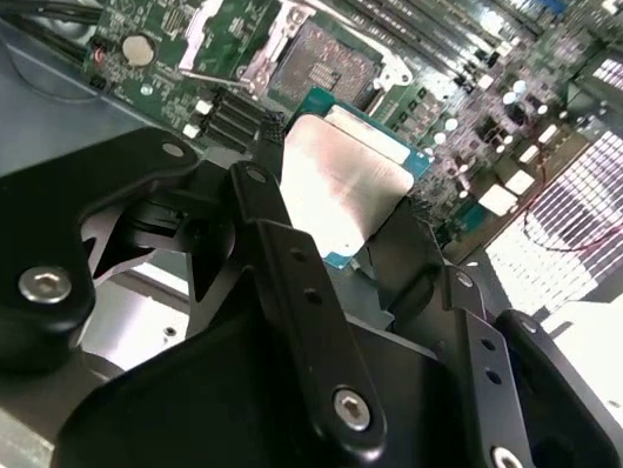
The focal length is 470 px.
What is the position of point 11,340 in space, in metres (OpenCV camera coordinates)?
(-0.038, 0.013, 0.058)

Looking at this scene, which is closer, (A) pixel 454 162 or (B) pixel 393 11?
(B) pixel 393 11

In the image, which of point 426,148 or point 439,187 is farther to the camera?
point 439,187

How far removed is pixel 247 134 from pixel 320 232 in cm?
19.7

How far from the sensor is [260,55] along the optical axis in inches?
11.50

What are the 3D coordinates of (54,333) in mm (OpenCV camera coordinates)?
(-33, 13, 60)

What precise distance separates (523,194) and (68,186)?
31.4 cm

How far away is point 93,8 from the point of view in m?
0.300

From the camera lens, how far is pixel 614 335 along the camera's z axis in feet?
1.555

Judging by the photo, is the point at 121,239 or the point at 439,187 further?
the point at 439,187

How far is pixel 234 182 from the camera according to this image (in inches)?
4.08

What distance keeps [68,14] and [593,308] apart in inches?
14.16

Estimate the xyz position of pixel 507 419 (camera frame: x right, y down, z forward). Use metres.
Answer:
(0.031, 0.030, 0.076)

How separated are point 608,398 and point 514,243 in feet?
0.850

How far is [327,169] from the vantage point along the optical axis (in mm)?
143

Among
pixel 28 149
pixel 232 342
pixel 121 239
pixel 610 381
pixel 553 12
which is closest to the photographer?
pixel 232 342

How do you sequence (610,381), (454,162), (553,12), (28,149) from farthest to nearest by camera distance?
(610,381) > (454,162) > (553,12) > (28,149)

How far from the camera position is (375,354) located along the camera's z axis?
3.28 inches

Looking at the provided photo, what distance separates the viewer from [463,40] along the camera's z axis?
295 mm

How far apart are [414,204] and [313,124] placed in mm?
41

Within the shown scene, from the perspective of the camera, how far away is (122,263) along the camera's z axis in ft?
0.326

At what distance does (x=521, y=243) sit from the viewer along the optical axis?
0.409 m

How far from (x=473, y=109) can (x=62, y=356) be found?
316 millimetres
